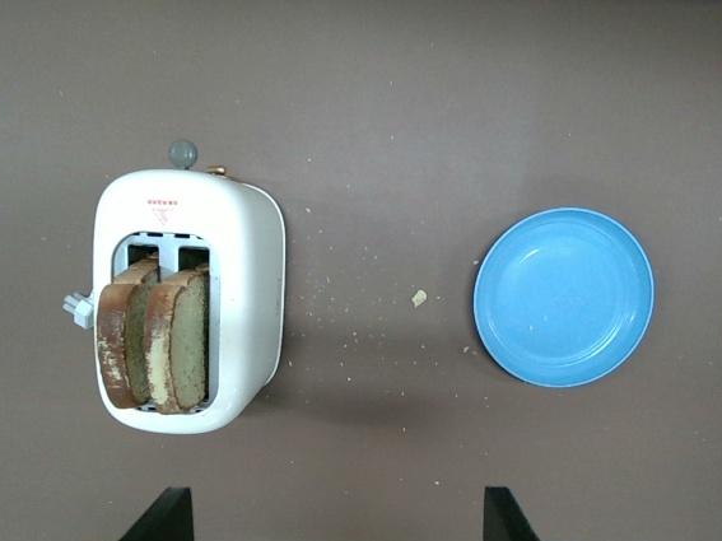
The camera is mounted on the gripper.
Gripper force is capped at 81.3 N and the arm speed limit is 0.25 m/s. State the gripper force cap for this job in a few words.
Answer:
81.3 N
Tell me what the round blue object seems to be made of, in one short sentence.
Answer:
It seems to be made of plastic.
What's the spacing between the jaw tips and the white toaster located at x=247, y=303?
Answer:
roughly 27.3 centimeters
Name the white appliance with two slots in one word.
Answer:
Toaster
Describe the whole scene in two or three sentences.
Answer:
A white toaster holding two slices of bread sits on the left of a brownish-grey surface, and an empty blue plate is on the right. Crumbs are scattered between them. Two dark gripper fingers show at the bottom edge.
